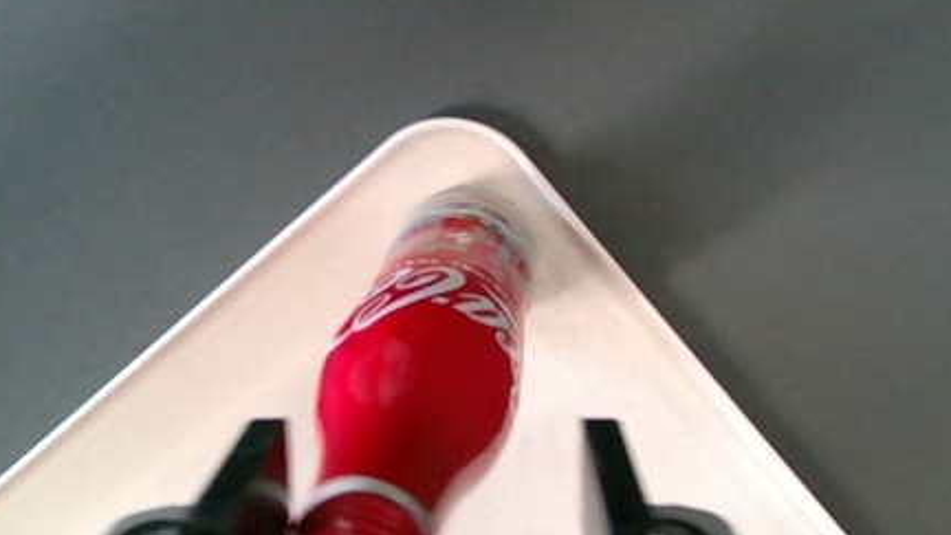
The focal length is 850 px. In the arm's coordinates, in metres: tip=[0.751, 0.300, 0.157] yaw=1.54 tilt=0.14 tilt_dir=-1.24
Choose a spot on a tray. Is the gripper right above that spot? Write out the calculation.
Tray: pixel (643, 390)
Going straight down, the gripper lands at: (423, 460)
Error right in the picture ≈ 0.050 m
Error up in the picture ≈ -0.057 m (measured in the arm's xy plane; from this camera angle, the point appears above the landing spot)
Picture right, in the arm's axes = (cos(yaw), sin(yaw)) = (cos(1.54), sin(1.54)) = (0.031, 1.000)
Picture up, in the arm's axes = (-sin(yaw), cos(yaw)) = (-1.000, 0.031)
Move = error right * picture right + error up * picture up = 0.050 * (0.031, 1.000) + (-0.057) * (-1.000, 0.031) = (0.059, 0.048) m
New position = tip + move = (0.751, 0.300) + (0.059, 0.048) = (0.810, 0.348) m
Length of the move = sqrt(0.059^2 + 0.048^2) = 0.076 m
Lined up (within 0.02 m)? 0.076 >= 0.02, so no
